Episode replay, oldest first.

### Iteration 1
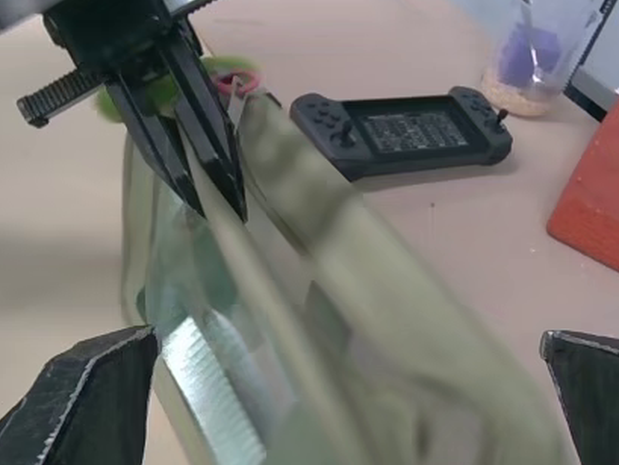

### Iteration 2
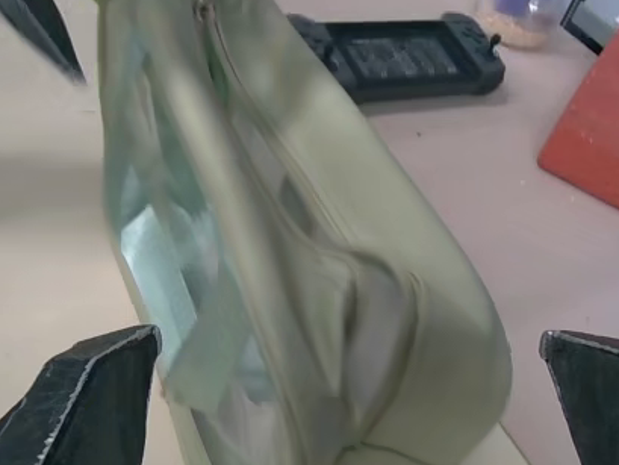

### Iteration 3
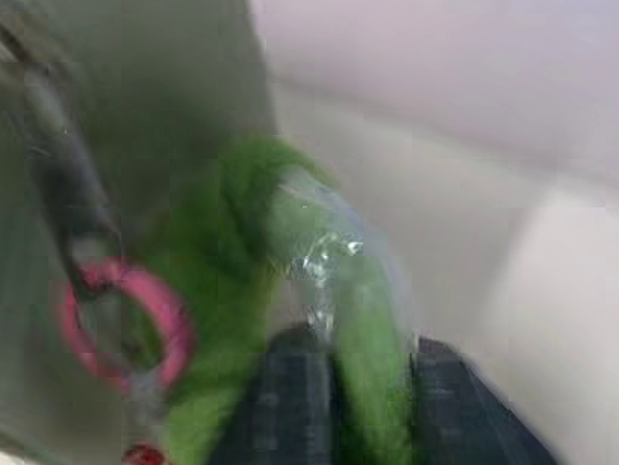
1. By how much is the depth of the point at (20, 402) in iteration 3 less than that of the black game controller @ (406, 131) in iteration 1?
45.2 centimetres
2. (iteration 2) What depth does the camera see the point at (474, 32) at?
approximately 56.9 centimetres
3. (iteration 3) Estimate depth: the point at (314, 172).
approximately 11.0 centimetres
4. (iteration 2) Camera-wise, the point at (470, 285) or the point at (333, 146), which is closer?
the point at (470, 285)
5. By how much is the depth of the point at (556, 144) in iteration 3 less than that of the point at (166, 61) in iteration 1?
3.2 centimetres
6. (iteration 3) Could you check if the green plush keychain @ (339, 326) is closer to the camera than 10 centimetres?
yes
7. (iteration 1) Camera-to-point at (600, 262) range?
approximately 50.7 centimetres
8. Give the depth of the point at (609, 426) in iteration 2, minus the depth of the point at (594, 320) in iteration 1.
-37.2 centimetres
